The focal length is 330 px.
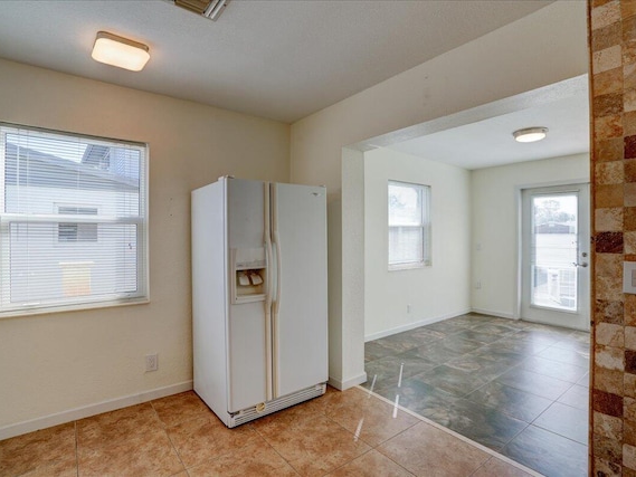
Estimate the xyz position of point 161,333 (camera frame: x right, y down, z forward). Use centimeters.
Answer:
(-130, 79, 277)

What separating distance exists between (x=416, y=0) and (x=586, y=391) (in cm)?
334

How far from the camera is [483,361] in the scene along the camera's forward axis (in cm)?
357

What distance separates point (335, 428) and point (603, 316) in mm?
1750

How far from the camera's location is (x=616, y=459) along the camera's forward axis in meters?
1.25

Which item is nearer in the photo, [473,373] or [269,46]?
[269,46]

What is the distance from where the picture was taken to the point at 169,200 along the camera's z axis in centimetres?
281

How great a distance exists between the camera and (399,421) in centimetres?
241

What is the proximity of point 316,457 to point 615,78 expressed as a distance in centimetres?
236

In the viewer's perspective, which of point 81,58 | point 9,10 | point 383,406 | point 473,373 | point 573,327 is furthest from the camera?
point 573,327

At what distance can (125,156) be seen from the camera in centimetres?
266

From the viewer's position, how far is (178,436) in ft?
7.35

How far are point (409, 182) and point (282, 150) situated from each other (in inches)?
83.6

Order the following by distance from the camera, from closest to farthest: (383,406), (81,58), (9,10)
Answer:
1. (9,10)
2. (81,58)
3. (383,406)

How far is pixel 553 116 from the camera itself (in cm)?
324

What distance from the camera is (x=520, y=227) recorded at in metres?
5.31

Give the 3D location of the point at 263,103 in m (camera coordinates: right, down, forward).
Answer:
(-0.48, -1.20, 2.95)

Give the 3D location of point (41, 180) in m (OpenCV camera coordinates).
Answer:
(-1.95, -0.41, 2.35)

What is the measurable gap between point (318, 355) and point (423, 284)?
2.75 m

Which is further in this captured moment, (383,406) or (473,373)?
(473,373)

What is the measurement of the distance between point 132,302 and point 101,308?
21 cm

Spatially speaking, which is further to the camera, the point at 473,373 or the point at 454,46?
the point at 473,373

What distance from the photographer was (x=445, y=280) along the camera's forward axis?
5369 mm
